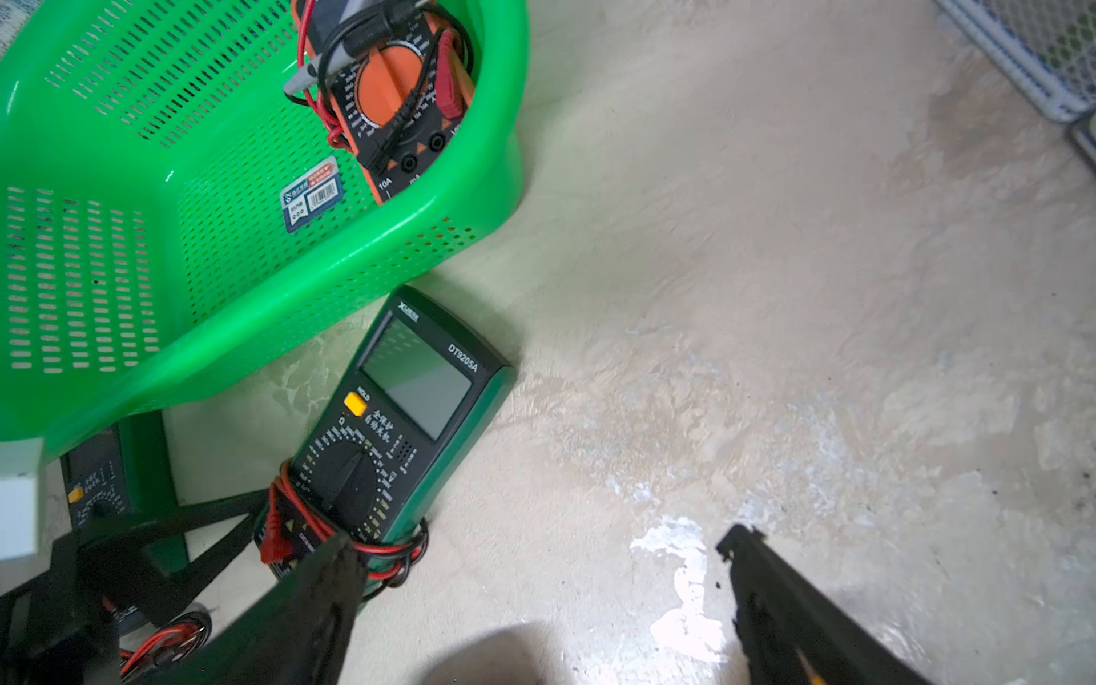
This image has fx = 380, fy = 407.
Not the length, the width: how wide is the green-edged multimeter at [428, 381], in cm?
8.3 centimetres.
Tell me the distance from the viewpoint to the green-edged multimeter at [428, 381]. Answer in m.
0.203 metres.
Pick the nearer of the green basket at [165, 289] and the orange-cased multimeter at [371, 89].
The orange-cased multimeter.
